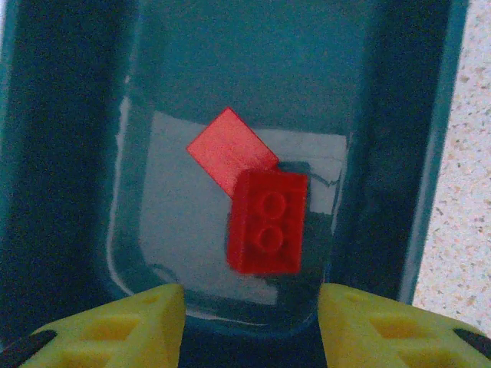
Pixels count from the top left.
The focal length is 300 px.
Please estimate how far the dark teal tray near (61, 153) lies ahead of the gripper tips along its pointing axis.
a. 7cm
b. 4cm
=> a
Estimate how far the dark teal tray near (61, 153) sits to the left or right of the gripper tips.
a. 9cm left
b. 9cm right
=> a
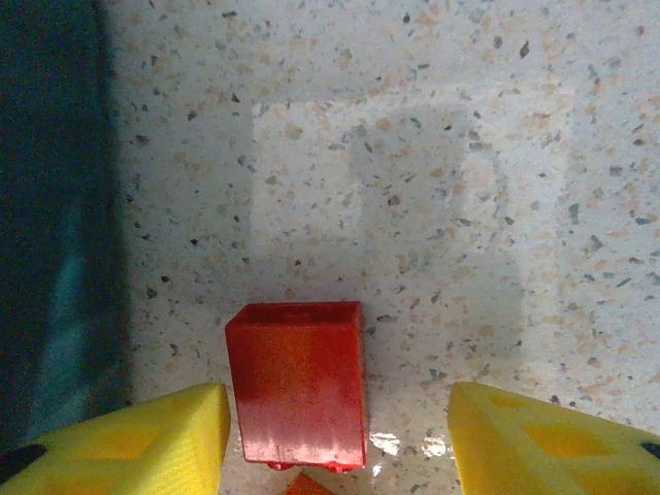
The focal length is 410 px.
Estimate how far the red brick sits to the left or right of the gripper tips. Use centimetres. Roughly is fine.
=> 1cm left
